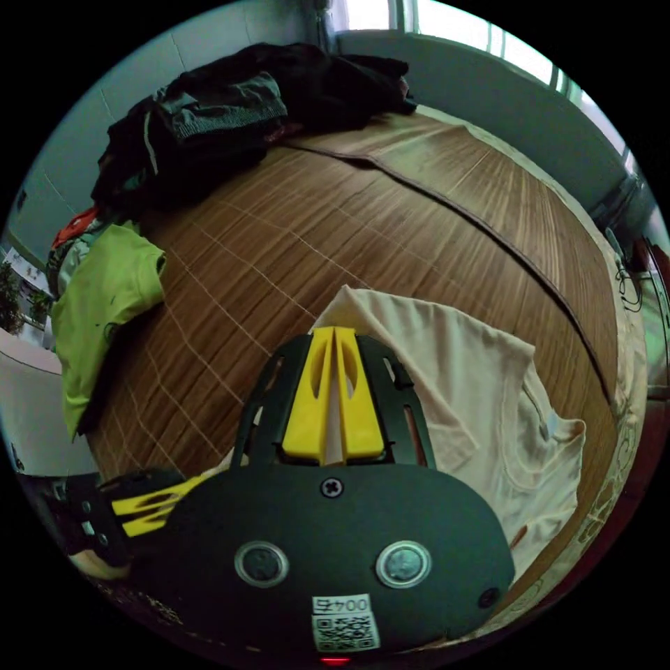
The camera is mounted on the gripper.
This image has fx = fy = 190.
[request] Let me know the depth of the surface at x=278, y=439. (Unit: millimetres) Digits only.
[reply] 61
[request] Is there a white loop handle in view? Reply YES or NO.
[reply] NO
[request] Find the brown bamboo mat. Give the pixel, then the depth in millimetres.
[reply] x=293, y=237, 196mm
